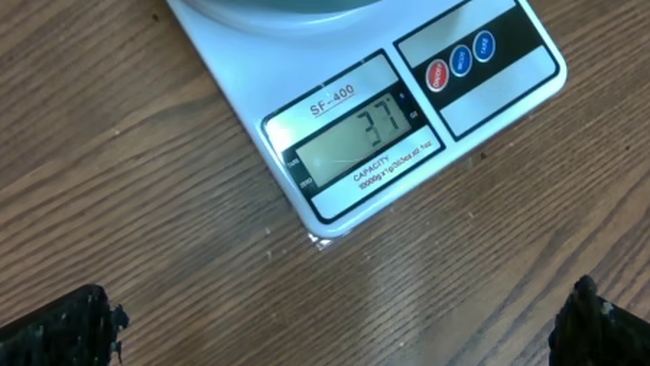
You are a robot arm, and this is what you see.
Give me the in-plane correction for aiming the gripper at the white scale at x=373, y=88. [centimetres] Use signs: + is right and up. (1.4, 0.0)
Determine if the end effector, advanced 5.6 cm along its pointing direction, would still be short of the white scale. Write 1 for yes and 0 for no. 1
